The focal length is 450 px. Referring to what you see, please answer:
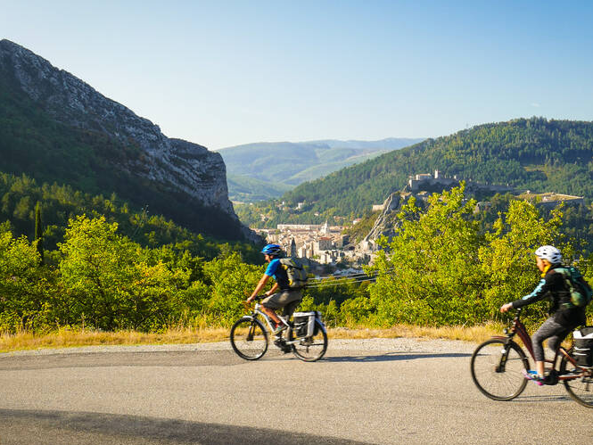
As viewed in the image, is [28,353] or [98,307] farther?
[98,307]

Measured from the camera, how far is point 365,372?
7694mm

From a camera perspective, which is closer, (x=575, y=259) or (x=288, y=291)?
(x=288, y=291)

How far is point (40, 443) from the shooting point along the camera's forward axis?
5726 mm

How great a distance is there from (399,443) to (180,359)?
19.1 feet

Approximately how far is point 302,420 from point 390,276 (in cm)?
2137

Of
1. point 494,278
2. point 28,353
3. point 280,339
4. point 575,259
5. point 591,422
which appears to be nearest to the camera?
point 591,422

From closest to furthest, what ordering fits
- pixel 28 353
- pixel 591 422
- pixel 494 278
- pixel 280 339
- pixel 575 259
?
pixel 591 422 < pixel 280 339 < pixel 28 353 < pixel 494 278 < pixel 575 259

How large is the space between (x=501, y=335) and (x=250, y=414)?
6386 millimetres

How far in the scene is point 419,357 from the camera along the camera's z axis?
333 inches

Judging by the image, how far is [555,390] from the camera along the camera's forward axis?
20.7 ft

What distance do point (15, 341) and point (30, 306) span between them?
13.5 meters

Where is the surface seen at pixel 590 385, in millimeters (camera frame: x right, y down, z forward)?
(3957, 2197, 5763)

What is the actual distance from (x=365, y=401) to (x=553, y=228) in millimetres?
25711

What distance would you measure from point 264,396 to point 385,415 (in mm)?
1964

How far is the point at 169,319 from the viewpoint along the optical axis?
2292 centimetres

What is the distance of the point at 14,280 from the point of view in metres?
24.6

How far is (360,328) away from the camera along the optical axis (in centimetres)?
1256

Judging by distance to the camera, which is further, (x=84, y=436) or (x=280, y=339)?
(x=280, y=339)

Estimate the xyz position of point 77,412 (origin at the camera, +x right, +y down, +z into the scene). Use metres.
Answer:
(-3.31, 2.88, 6.79)

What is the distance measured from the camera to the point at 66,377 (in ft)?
28.7

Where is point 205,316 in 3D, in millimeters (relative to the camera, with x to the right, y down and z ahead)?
(-3034, 3150, 14958)

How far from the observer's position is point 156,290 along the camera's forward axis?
25062mm
